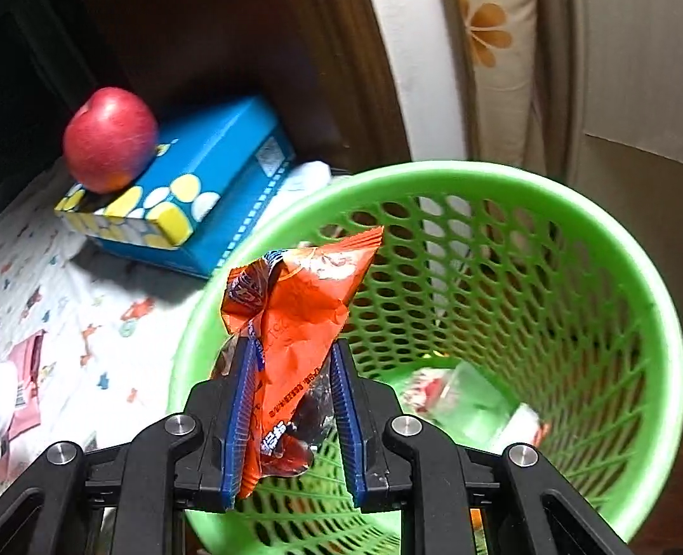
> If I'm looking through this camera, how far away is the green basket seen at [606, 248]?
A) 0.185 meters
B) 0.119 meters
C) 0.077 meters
A)
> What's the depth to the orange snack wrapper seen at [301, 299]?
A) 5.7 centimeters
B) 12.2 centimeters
B)
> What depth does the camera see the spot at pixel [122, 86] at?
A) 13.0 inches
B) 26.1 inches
B)
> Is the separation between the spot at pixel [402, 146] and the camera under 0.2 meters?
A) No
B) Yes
A)
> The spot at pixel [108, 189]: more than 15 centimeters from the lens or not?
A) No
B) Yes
B)
